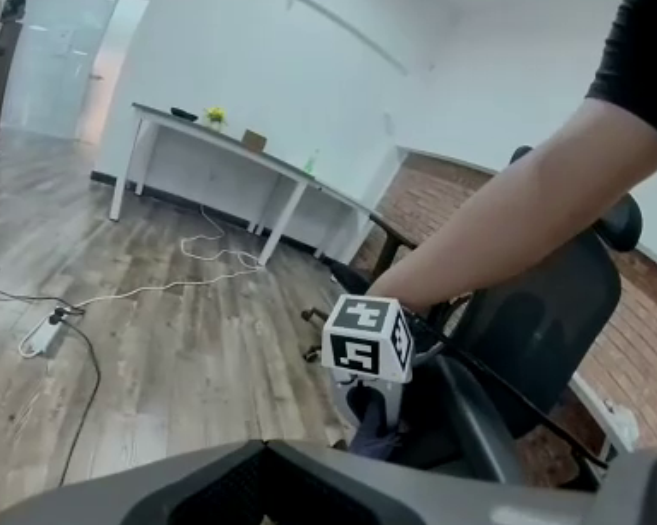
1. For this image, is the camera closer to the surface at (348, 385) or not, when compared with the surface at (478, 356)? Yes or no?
yes
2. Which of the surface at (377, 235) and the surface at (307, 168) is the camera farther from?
surface at (377, 235)
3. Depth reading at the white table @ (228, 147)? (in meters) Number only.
1.44
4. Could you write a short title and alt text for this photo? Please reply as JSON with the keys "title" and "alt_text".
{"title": "Reaching Across an Office Room", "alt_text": "A tilted view of a room with a wood-look floor, a long table against a pale wall, a black office chair, and a bare arm reaching in beside a white block with black square markers."}
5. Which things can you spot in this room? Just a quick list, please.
Table, office chair, yellow flowers, brown box, green bottle, power strip, cables, person's arm, marker block
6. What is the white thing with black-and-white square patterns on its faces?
It is a white block covered in printed square markers, like the ones cameras use for tracking.
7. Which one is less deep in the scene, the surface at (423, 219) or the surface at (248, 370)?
surface at (248, 370)
